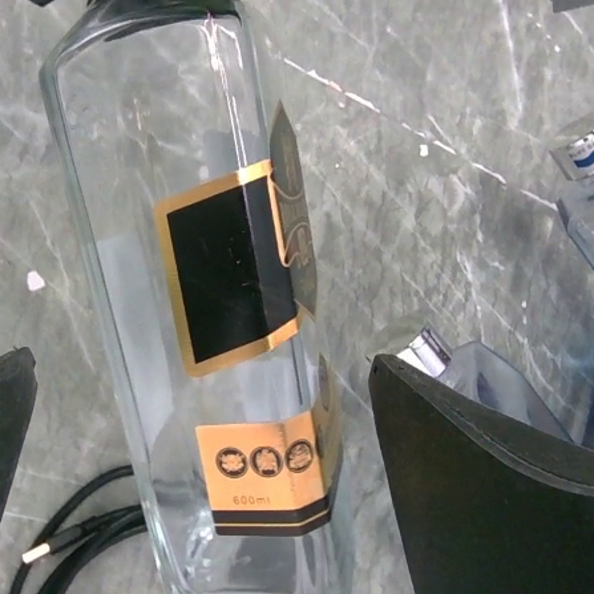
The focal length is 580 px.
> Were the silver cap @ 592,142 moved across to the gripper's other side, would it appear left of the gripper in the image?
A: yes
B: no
A
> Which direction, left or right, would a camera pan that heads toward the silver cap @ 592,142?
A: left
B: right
B
